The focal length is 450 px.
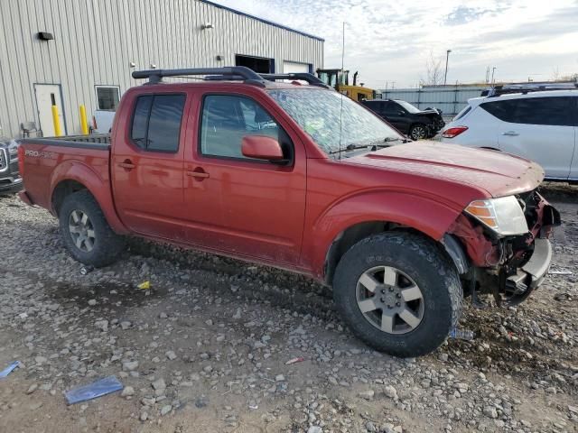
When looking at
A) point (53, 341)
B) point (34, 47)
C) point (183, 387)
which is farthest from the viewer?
point (34, 47)

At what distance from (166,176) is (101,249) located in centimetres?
137

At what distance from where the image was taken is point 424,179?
285cm

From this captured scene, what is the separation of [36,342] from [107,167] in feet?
5.79

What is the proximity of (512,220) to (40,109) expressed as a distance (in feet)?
46.3

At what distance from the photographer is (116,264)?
4.97 m

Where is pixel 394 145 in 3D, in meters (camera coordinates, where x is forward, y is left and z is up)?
(3.88, -0.91, 0.61)

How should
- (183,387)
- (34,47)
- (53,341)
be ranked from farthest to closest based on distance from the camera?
(34,47) > (53,341) > (183,387)

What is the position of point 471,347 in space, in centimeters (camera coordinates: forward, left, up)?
(324, -132, -95)

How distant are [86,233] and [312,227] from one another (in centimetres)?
283

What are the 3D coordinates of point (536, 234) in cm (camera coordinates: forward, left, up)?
(347, -191, -14)

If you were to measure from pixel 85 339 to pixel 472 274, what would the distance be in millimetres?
2880

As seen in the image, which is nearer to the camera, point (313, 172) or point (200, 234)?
point (313, 172)

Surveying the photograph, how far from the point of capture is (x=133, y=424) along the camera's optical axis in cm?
256

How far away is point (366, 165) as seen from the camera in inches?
122

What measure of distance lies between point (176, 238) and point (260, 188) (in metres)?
1.17

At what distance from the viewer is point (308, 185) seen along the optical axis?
10.6ft

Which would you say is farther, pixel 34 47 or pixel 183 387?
pixel 34 47

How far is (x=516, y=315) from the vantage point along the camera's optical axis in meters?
3.68

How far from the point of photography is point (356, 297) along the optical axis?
3.17m

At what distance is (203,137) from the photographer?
12.5 ft

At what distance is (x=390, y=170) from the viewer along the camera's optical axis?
2.99 metres

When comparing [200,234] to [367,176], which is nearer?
[367,176]
